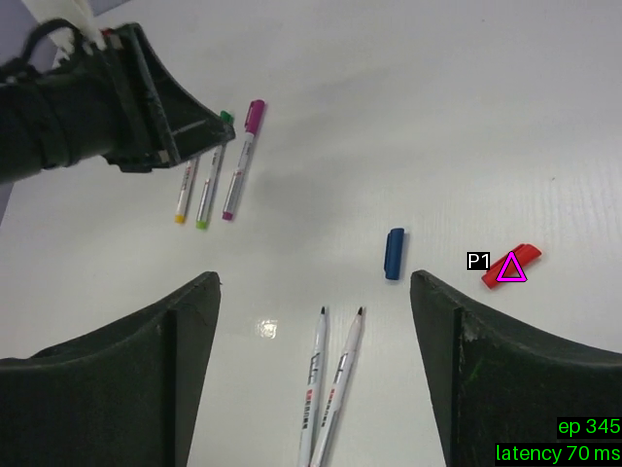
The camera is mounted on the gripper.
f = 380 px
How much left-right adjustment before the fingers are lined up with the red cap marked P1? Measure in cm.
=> 13.6 to the right
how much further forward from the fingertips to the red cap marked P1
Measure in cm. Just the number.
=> 6.9
